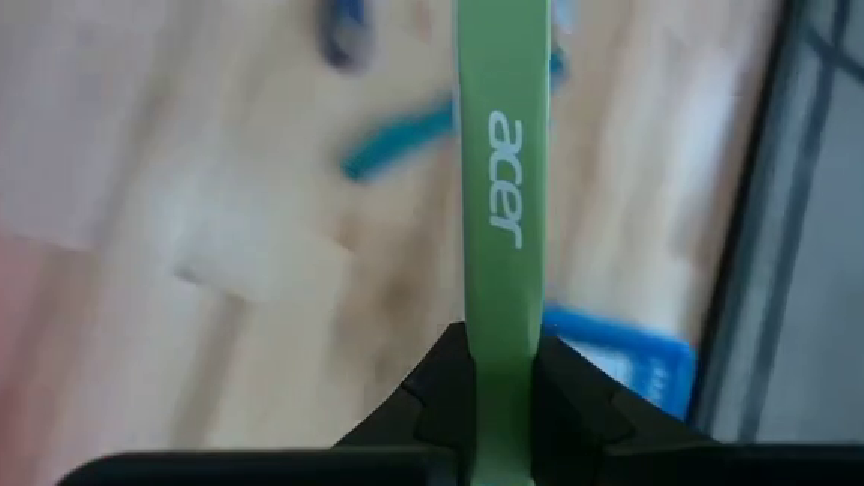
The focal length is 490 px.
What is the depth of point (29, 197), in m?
0.239
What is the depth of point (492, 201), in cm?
7.9
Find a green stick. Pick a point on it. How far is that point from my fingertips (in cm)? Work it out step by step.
Where the fingertips would meet: pixel (505, 349), depth ≈ 10.9 cm
Green stick: pixel (501, 24), depth ≈ 7.5 cm
Forward = object depth - fingertip depth = 7.5 - 10.9 = -3.4 cm
Right of the fingertips ≈ -0.4 cm
Down from the fingertips ≈ -5.5 cm
Straight-line distance = √(forward² + right² + down²) = √((-3.4)² + (-0.4)² + (-5.5)²) = 6.5 cm
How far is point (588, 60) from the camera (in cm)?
34.2
